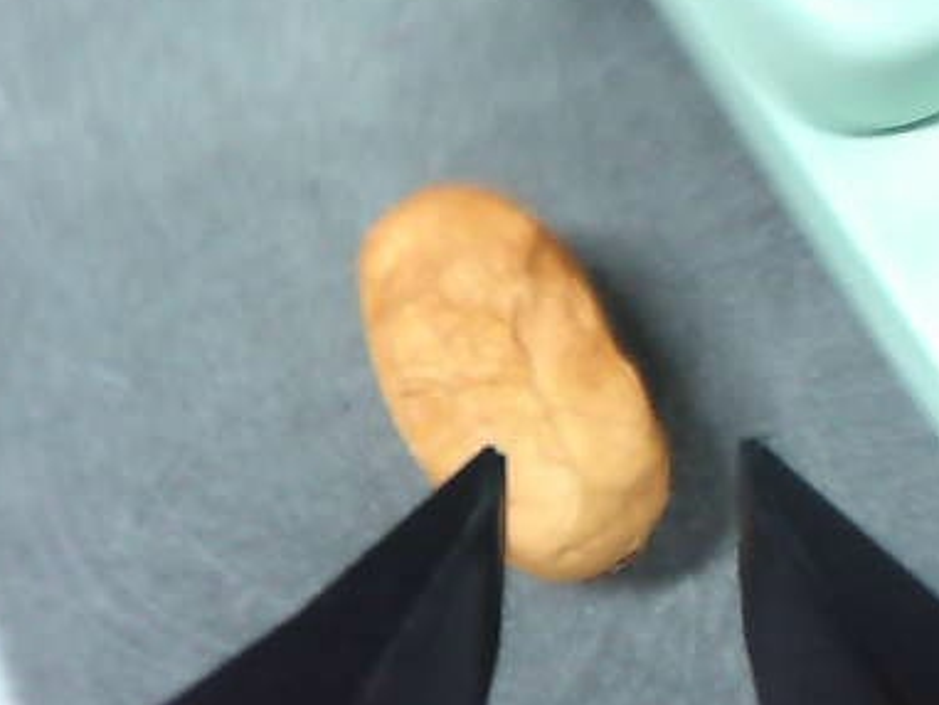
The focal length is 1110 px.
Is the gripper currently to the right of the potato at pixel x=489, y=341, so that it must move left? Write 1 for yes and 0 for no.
1
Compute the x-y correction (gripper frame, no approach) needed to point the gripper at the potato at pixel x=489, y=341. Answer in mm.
left 28 mm, then down 37 mm
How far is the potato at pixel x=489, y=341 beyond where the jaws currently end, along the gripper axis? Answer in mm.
105 mm
